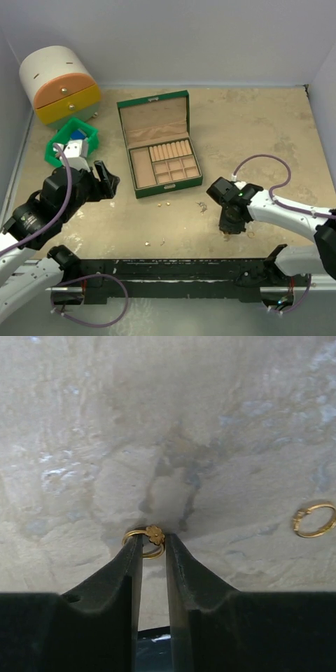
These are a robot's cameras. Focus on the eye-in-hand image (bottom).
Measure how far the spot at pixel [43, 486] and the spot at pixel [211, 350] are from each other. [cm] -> My estimate is 8.5 cm.
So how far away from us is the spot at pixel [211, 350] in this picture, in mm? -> Around 100 mm.
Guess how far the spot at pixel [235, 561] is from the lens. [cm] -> Roughly 16.4 cm from the viewpoint.
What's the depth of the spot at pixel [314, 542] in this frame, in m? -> That's 0.158 m.
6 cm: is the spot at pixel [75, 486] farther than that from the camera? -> Yes
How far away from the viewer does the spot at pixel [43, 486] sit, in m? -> Somewhere near 0.129 m.
